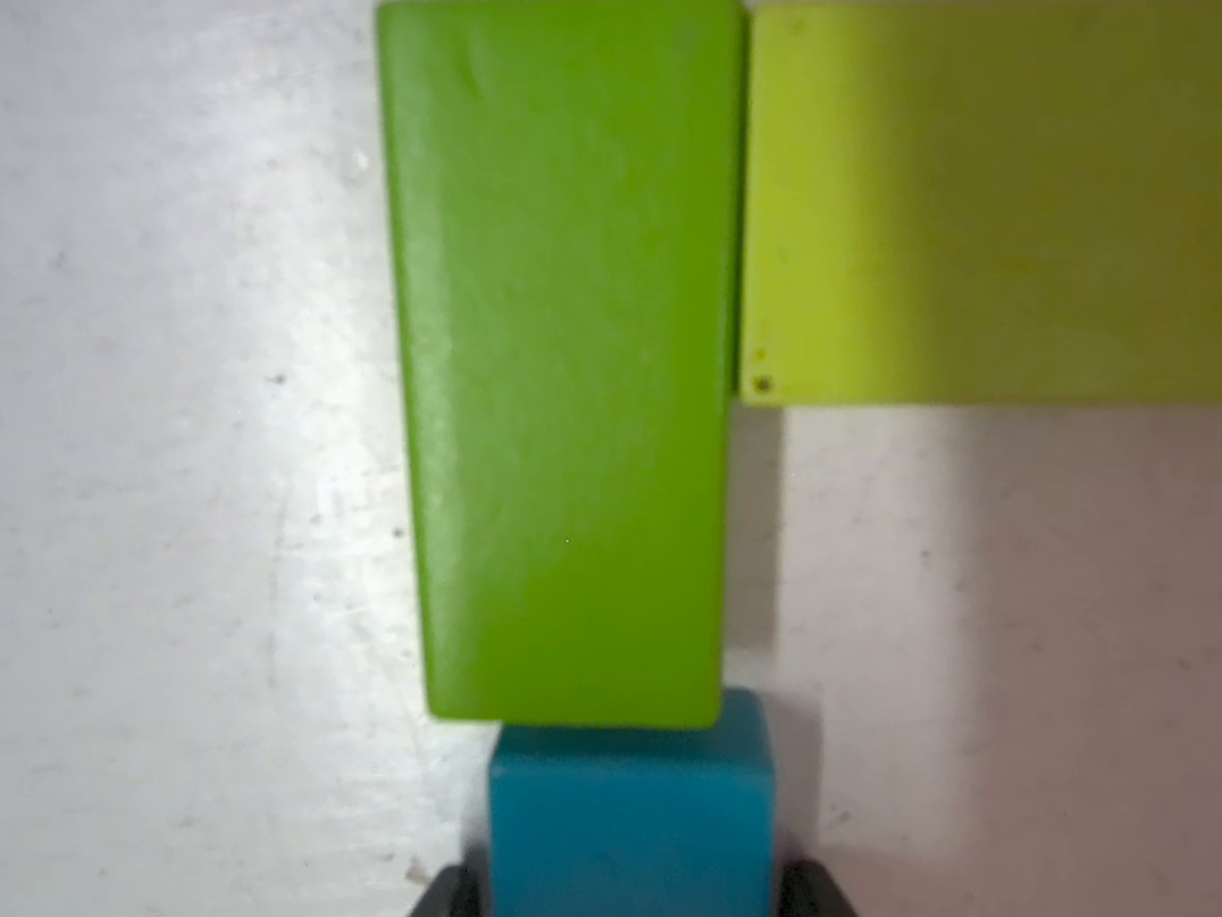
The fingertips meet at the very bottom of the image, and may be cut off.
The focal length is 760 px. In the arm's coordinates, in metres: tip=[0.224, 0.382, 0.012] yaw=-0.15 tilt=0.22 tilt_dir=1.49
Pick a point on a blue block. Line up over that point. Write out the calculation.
Blue block: at (629, 794)
Going straight down, the gripper lands at: (645, 907)
Error right in the image ≈ -0.002 m
Error up in the image ≈ 0.024 m
Image right, in the arm's axes = (cos(yaw), sin(yaw)) = (cos(-0.15), sin(-0.15)) = (0.989, -0.149)
Image up, in the arm's axes = (-sin(yaw), cos(yaw)) = (0.149, 0.989)
Move = error right × image right + error up × image up = -0.002 × (0.989, -0.149) + 0.024 × (0.149, 0.989) = (0.002, 0.024) m
Target = tip + move = (0.224, 0.382) + (0.002, 0.024) = (0.226, 0.406) m
Length of the move = √(0.002² + 0.024²) = 0.024 m
Lined up already (within 0.02 m)? 0.024 ≥ 0.02, so no
